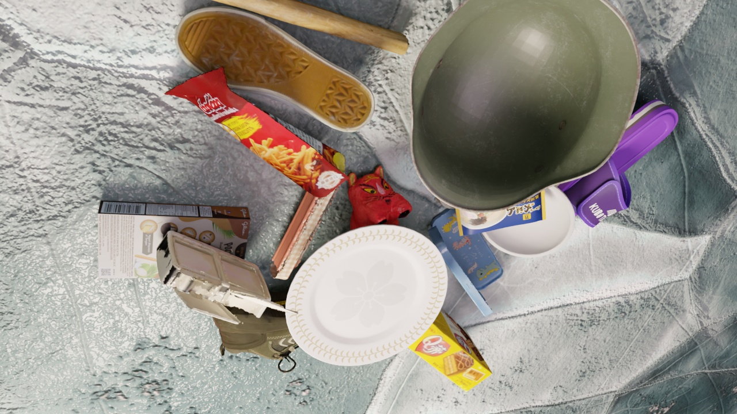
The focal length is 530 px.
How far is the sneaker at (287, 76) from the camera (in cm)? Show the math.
Edge pixels: (181, 21), (373, 113)
True size across the line of sight ~ 24.9 cm
Size in pixels = sqrt((373 - 181)**2 + (113 - 21)**2) = 213 px
Depth = focal length * true size / size in pixels = 530 * 24.9 / 213 = 62.0 cm
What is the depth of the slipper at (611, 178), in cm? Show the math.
Edge pixels: (576, 213), (677, 113)
True size across the line of sight ~ 22.7 cm
Size in pixels = sqrt((677 - 576)**2 + (213 - 113)**2) = 142 px
Depth = focal length * true size / size in pixels = 530 * 22.7 / 142 = 84.7 cm
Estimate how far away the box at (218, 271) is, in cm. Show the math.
Edge pixels: (156, 253), (296, 312)
True size across the line of sight ~ 18.6 cm
Size in pixels = sqrt((296 - 156)**2 + (312 - 253)**2) = 152 px
Depth = focal length * true size / size in pixels = 530 * 18.6 / 152 = 64.9 cm
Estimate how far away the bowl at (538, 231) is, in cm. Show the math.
Edge pixels: (497, 248), (568, 198)
True size across the line of sight ~ 14.1 cm
Size in pixels = sqrt((568 - 497)**2 + (248 - 198)**2) = 87 px
Depth = focal length * true size / size in pixels = 530 * 14.1 / 87 = 85.9 cm
